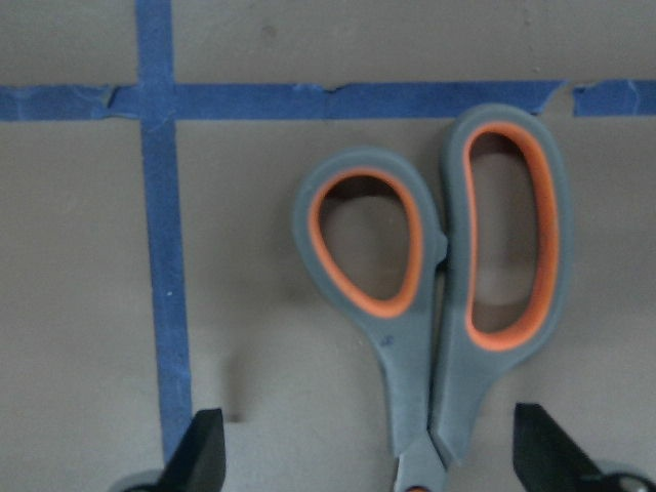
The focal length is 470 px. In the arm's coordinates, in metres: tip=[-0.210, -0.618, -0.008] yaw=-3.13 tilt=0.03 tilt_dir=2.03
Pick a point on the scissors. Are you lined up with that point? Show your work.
Scissors: pixel (409, 343)
Where the gripper would land: (366, 421)
Offset right in the image ≈ 0.012 m
Offset up in the image ≈ 0.031 m
Image right, in the arm's axes = (cos(yaw), sin(yaw)) = (cos(-3.13), sin(-3.13)) = (-1.000, -0.012)
Image up, in the arm's axes = (-sin(yaw), cos(yaw)) = (0.012, -1.000)
Move = offset right · image right + offset up · image up = 0.012 · (-1.000, -0.012) + 0.031 · (0.012, -1.000) = (-0.012, -0.031) m
New position = tip + move = (-0.210, -0.618) + (-0.012, -0.031) = (-0.222, -0.649) m
Distance to move = √((-0.012)² + (-0.031)²) = 0.033 m
Lined up (within 0.02 m)? 0.033 ≥ 0.02, so no
